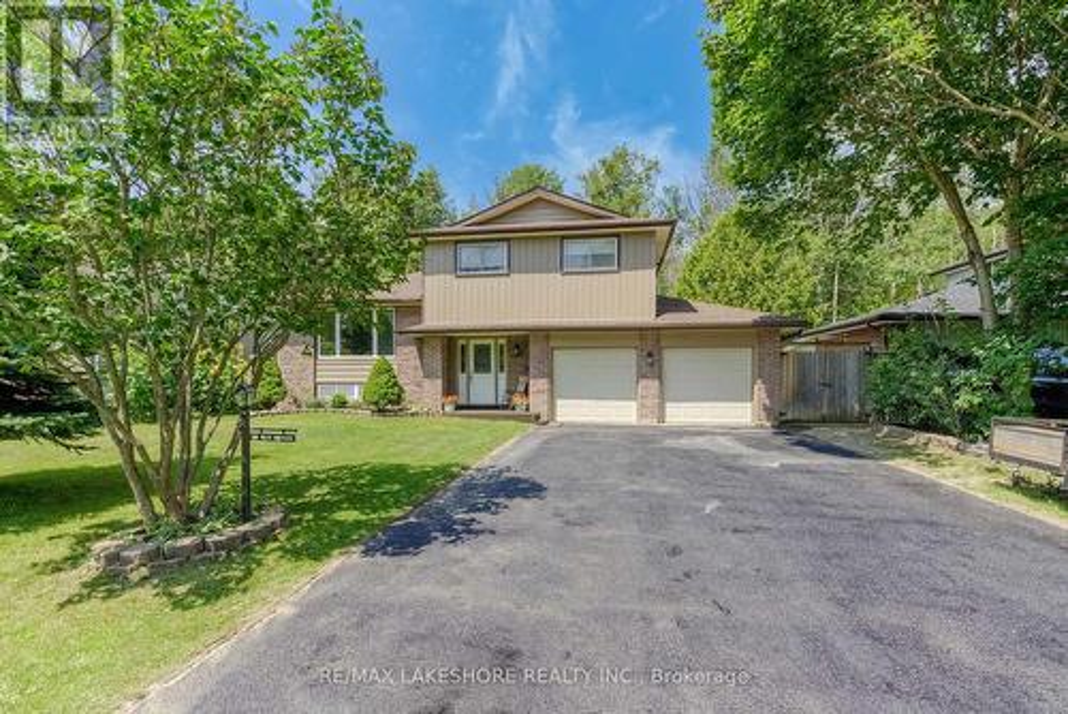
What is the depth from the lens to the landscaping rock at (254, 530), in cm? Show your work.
Edge pixels: (238, 533), (275, 528)
Physical size parallel to the image plane ≈ 37.8 cm
Size in pixels = √((275 − 238)² + (533 − 528)²) = 37 px
Focal length ≈ 510 px
Depth = focal length × physical size / size in pixels = 510 × 37.8 / 37 = 521.0 cm
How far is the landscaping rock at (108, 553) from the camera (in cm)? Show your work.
Edge pixels: (95, 545), (127, 545)
Physical size parallel to the image plane ≈ 29.0 cm
Size in pixels = 127 − 95 = 32 px
Depth = focal length × physical size / size in pixels = 510 × 29.0 / 32 = 462.2 cm
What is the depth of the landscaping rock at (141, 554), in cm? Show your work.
Edge pixels: (119, 556), (159, 550)
Physical size parallel to the image plane ≈ 34.9 cm
Size in pixels = √((159 − 119)² + (556 − 550)²) = 40 px
Depth = focal length × physical size / size in pixels = 510 × 34.9 / 40 = 445.0 cm
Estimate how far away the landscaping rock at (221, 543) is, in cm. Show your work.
Edge pixels: (204, 548), (241, 536)
Physical size parallel to the image plane ≈ 36.4 cm
Size in pixels = √((241 − 204)² + (548 − 536)²) = 39 px
Depth = focal length × physical size / size in pixels = 510 × 36.4 / 39 = 476.0 cm
